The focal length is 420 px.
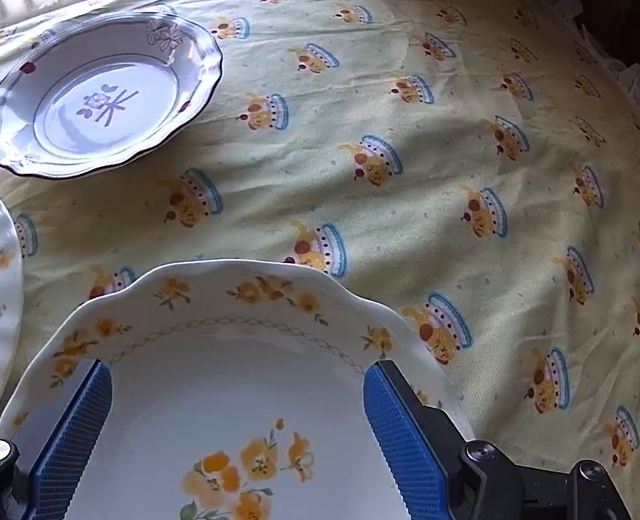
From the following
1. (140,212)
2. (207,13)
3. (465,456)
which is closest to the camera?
(465,456)

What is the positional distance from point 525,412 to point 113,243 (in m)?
0.26

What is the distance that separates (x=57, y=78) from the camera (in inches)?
10.41

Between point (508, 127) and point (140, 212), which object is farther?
point (508, 127)

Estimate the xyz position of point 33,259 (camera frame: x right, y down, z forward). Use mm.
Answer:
(-170, 0, 208)

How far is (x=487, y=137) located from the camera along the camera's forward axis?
11.34 inches

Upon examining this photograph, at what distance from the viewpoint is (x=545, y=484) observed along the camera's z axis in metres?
0.07

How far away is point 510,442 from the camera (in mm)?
201

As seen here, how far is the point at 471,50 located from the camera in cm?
34.9

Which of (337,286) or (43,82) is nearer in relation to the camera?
(337,286)

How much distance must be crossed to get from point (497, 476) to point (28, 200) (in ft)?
0.94

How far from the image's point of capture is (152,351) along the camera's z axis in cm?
18.4

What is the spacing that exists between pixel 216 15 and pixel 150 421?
343mm

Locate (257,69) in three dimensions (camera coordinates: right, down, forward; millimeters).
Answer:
(-44, -148, 301)

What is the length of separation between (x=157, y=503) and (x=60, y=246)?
0.16m

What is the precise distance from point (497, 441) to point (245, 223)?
18.9 cm

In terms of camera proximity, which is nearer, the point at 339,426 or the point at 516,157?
the point at 339,426

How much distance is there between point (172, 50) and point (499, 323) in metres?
0.29

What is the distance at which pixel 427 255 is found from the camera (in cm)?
24.0

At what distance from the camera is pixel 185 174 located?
246 mm

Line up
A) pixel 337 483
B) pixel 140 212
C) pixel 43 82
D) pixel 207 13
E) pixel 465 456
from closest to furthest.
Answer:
pixel 465 456 → pixel 337 483 → pixel 140 212 → pixel 43 82 → pixel 207 13

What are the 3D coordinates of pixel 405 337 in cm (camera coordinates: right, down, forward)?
(3.9, 3.4, 18.2)

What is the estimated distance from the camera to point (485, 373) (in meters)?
0.21
